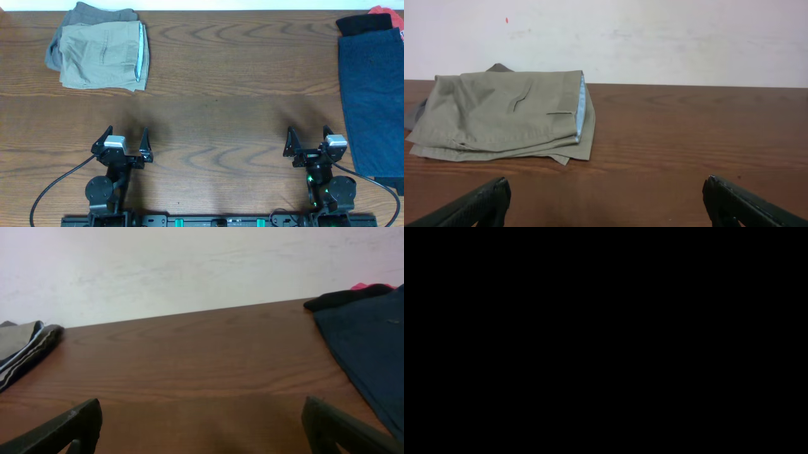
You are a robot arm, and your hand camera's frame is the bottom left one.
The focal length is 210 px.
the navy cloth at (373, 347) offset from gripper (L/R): Right: 0.281 m.
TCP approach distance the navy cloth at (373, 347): 0.227 m.
